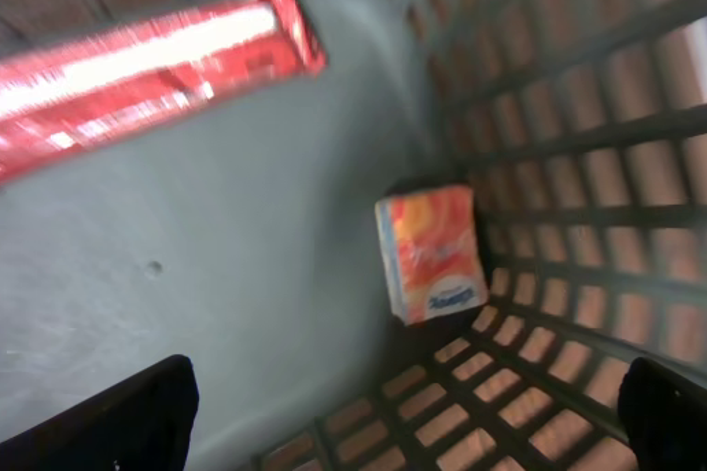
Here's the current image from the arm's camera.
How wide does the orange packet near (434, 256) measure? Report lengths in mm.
56
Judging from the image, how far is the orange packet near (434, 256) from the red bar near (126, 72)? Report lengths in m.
0.180
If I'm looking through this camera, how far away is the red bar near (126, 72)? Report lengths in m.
0.206
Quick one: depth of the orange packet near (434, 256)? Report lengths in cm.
26.0
